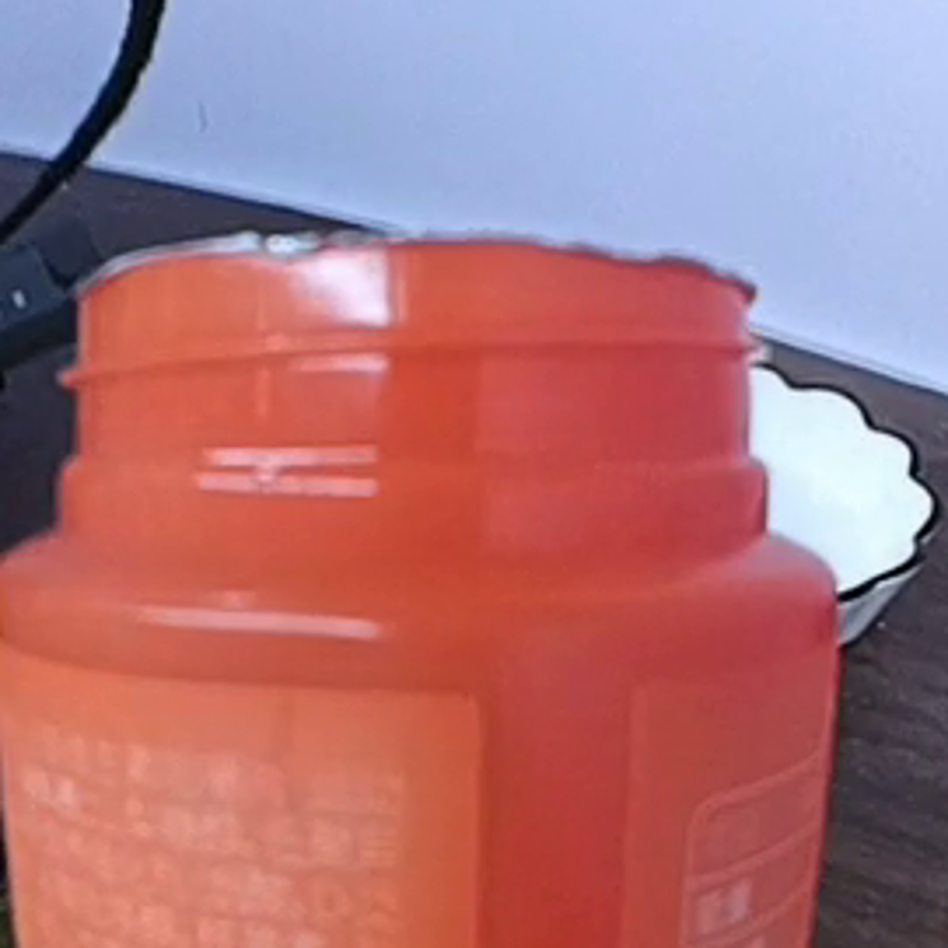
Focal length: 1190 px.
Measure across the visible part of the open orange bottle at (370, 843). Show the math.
Physical size: about 4.7 cm
Edges: (5, 843), (820, 843)
Size in the image = 820 - 5 = 815 px
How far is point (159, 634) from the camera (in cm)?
5.5
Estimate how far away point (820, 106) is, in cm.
49.8
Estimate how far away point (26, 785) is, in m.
0.063
